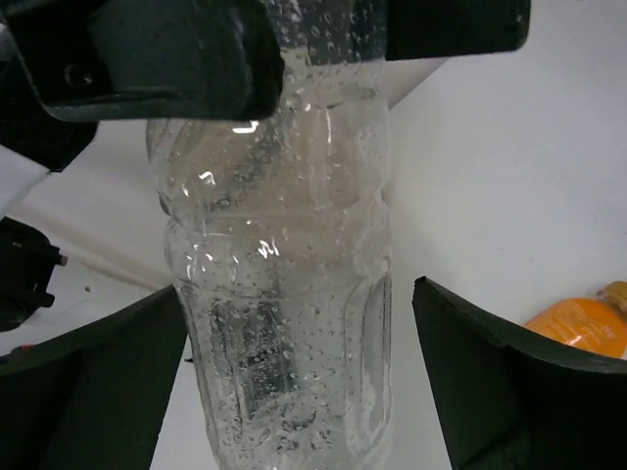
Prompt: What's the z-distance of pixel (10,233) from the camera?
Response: 14.4 inches

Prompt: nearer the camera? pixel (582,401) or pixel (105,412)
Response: pixel (582,401)

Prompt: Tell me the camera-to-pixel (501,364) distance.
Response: 3.1 inches

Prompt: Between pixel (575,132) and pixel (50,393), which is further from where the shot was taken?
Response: pixel (575,132)

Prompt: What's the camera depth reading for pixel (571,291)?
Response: 14.9 inches

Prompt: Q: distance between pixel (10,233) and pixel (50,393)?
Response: 15.0 inches

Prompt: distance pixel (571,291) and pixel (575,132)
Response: 7.4 inches

